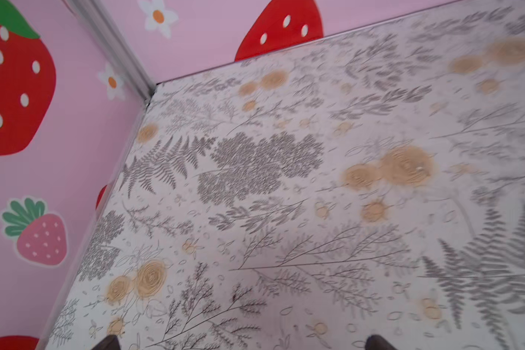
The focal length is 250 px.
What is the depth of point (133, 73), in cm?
47.3
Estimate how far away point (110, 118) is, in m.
0.456
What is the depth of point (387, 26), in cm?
33.9
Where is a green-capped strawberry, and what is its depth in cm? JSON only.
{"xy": [36, 228], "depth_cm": 35.1}
